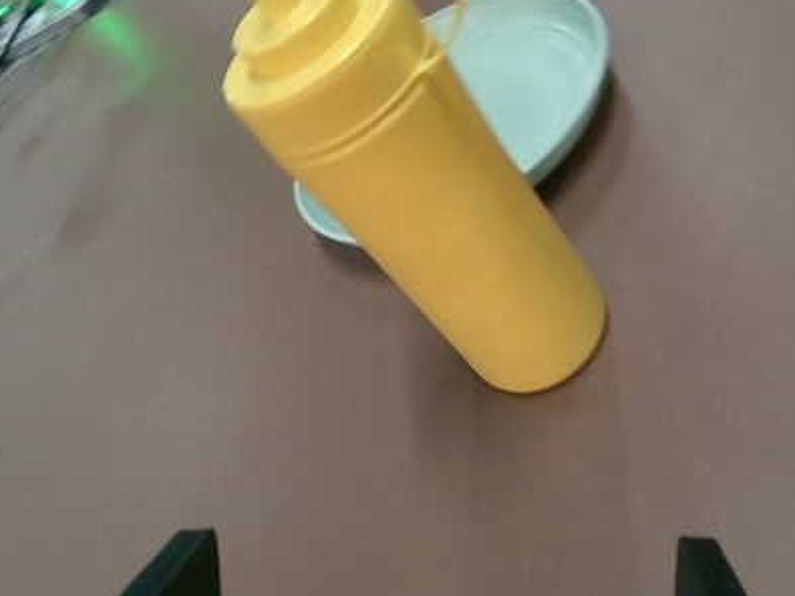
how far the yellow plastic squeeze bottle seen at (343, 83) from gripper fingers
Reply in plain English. Distance is 4.9 inches.
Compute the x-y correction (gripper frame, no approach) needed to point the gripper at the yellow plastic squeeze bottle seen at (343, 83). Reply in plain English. Move 1.3 inches left and 4.1 inches up.
